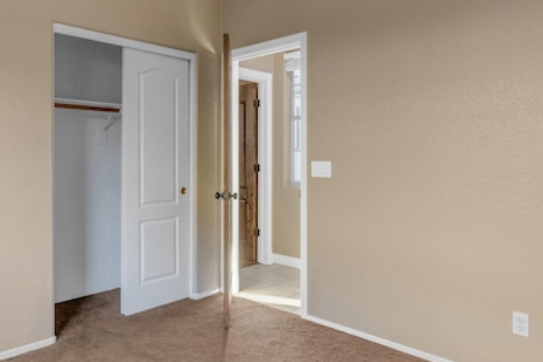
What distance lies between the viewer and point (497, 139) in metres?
2.63

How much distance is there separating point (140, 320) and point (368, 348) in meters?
1.66

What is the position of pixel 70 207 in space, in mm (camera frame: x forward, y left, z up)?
(3802, 1743, -232)

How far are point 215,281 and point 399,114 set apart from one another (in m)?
2.20

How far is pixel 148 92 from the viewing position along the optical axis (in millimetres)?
3580

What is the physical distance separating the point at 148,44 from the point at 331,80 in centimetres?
143

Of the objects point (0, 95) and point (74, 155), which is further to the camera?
point (74, 155)

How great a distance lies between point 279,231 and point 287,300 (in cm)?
165

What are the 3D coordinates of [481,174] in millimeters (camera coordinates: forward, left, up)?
(2678, -1165, 27)

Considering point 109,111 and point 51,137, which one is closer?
point 51,137

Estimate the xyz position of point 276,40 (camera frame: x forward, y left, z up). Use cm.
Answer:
(369, -3, 110)

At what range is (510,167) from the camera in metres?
2.58

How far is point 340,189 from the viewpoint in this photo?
10.8 ft

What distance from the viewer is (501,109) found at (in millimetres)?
2618

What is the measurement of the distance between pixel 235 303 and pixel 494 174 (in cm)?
224

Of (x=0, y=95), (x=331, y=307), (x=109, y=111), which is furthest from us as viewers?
(x=109, y=111)

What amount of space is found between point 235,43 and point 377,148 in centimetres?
167

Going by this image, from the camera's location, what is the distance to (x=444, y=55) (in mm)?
2821

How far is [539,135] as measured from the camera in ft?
8.21

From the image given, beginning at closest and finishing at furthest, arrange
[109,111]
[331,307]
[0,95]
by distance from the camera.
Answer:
[0,95], [331,307], [109,111]

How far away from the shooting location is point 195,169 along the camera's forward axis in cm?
390

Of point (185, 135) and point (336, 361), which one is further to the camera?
point (185, 135)

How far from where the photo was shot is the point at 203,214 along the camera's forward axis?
3988 millimetres
